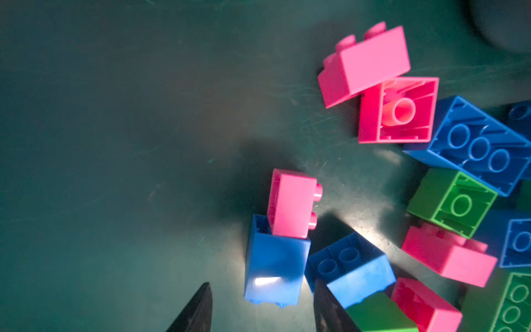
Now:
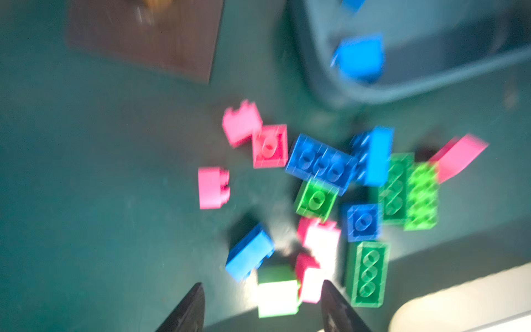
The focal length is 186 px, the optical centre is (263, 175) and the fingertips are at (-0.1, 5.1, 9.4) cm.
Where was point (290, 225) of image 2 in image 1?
[396, 236]
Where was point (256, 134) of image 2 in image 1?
[385, 87]
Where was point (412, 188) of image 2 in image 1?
out of view
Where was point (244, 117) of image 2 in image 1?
[374, 55]
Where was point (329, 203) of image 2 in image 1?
[483, 208]
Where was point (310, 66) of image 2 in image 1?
out of view
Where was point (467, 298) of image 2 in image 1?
out of view
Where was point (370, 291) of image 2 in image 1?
out of view
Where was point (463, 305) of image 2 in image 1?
out of view
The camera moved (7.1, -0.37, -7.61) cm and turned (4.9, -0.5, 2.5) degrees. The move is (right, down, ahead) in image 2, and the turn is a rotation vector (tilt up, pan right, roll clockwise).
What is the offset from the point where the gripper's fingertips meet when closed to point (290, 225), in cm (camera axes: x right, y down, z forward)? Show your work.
Same point in image 1: (396, 236)
Lens distortion: small
Corrected for the turn = (396, 236) rotated by (-4.9, 0.5, -2.5) degrees = (406, 248)
Shift in x = 406 - 290 = 116 px
Pixels from centre = 406 - 263 = 143 px
Depth = (focal length * move right - pixels from centre * move ahead) / shift = (186 * 7.1 - 143 * (-7.61)) / 116 = (1320.6 - (-1088.23)) / 116 = 2408.83 / 116 = 20.8 cm
Right of the camera ≈ 3.1 cm
Down from the camera ≈ 5.2 cm
From the fingertips = (right, down, depth) - fingertips = (3.1, 5.2, 20.8) - (-0.1, 5.1, 9.4) = (3.2, 0.1, 11.4) cm
Would closing now pinch that exact spot? no
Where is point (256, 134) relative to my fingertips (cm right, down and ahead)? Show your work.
Same point in image 1: (385, 87)
Lens distortion: small
Corrected for the turn = (385, 87) rotated by (-4.9, 0.5, -2.5) degrees = (379, 100)
Shift in x = 379 - 256 = 123 px
Pixels from centre = 379 - 263 = 116 px
Depth = (focal length * move right - pixels from centre * move ahead) / shift = (186 * 7.1 - 116 * (-7.61)) / 123 = (1320.6 - (-882.76)) / 123 = 2203.36 / 123 = 17.9 cm
Right of the camera ≈ -0.6 cm
Down from the camera ≈ -3.7 cm
From the fingertips = (right, down, depth) - fingertips = (-0.6, -3.7, 17.9) - (-0.1, 5.1, 9.4) = (-0.5, -8.8, 8.5) cm
Would closing now pinch that exact spot? no
